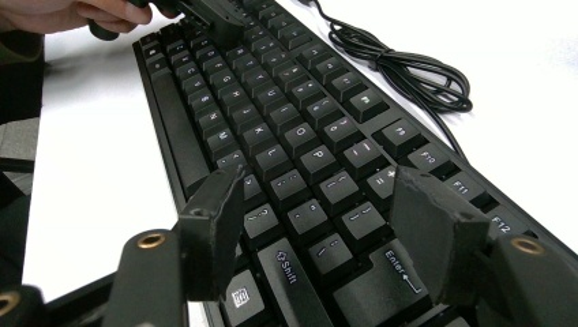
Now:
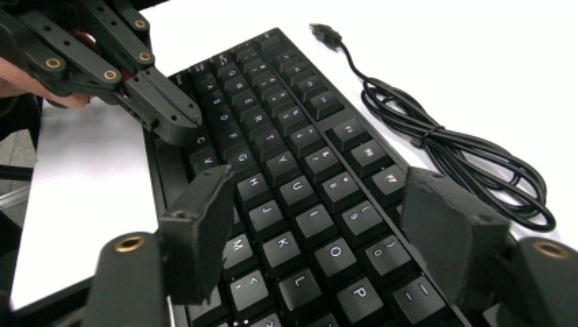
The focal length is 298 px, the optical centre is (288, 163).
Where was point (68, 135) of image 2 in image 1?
[74, 86]
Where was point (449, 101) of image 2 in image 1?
[402, 35]
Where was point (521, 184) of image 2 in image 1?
[452, 85]
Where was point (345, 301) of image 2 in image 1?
[305, 162]
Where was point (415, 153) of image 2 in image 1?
[371, 74]
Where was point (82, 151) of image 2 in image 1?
[87, 96]
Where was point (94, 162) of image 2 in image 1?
[99, 103]
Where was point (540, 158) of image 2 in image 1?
[470, 69]
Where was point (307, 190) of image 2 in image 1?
[279, 96]
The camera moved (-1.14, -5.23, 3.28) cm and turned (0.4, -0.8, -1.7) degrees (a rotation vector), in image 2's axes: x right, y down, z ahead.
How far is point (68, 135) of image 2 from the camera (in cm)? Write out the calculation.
In image 1: (74, 86)
Lens distortion: small
With the camera's turn undone = (74, 86) rotated by (-0.4, 0.8, 1.7) degrees = (83, 83)
Disparity in y = 83 − 135 = -52 px
Pixels from centre = 83 − 163 = -80 px
Depth = (focal length × move down − pixels from centre × move ahead) ÷ disparity = (298 × (-5.23) − (-80) × 3.28) ÷ (-52) = (-1558.54 − (-262.4)) ÷ (-52) = -1296.14 ÷ (-52) = 24.9 cm
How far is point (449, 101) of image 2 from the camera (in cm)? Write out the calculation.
In image 1: (402, 35)
Lens distortion: small
With the camera's turn undone = (402, 35) rotated by (-0.4, 0.8, 1.7) degrees = (410, 40)
Disparity in y = 40 − 101 = -61 px
Pixels from centre = 40 − 163 = -123 px
Depth = (focal length × move down − pixels from centre × move ahead) ÷ disparity = (298 × (-5.23) − (-123) × 3.28) ÷ (-61) = (-1558.54 − (-403.44)) ÷ (-61) = -1155.1 ÷ (-61) = 18.9 cm
